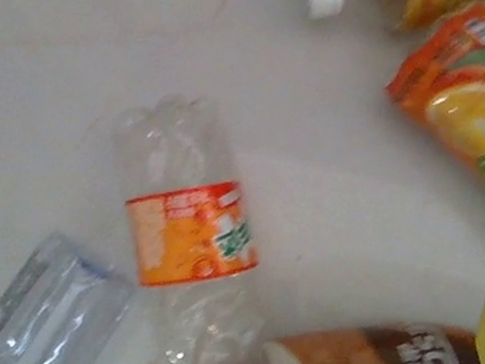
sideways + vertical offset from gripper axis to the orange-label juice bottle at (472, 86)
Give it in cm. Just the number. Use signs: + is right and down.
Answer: +12.6, +3.2
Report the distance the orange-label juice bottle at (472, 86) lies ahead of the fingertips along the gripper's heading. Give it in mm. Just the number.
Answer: 165
